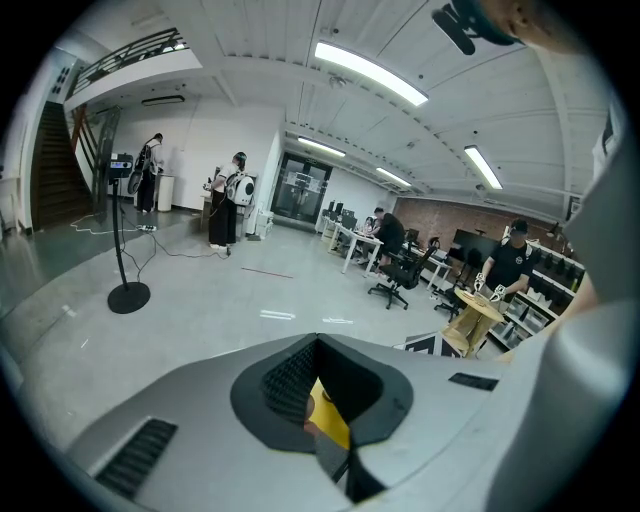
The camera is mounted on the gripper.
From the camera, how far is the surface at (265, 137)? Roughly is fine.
247 cm.
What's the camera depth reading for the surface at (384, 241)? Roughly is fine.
280 cm.
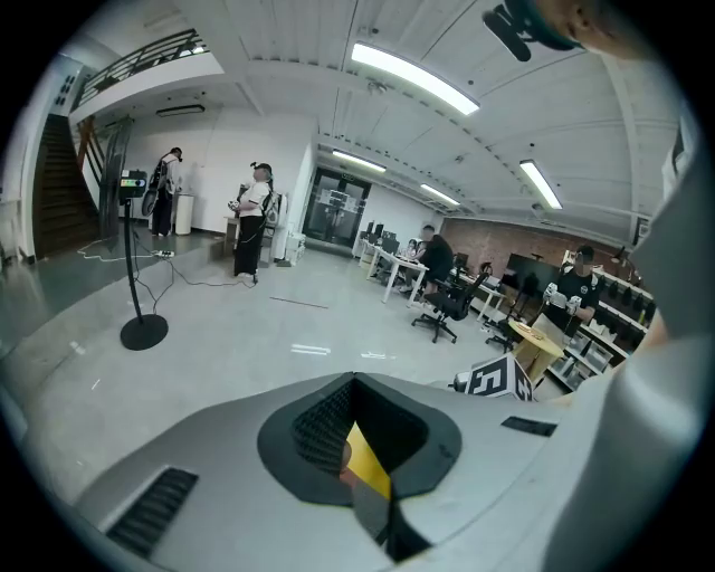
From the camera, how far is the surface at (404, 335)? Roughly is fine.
199 cm.
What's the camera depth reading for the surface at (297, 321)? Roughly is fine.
165 cm.
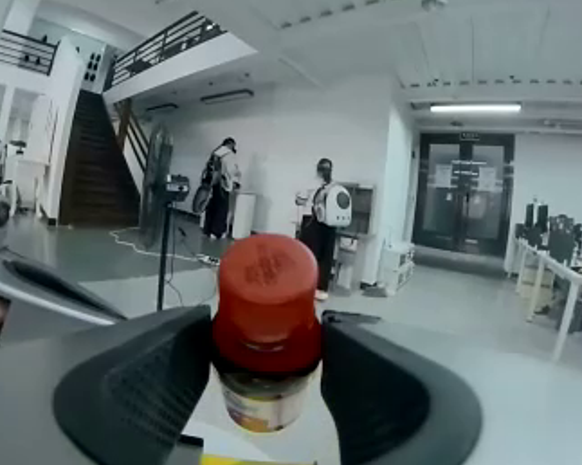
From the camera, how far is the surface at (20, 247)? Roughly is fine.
182 cm.
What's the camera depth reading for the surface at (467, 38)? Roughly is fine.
212 cm.
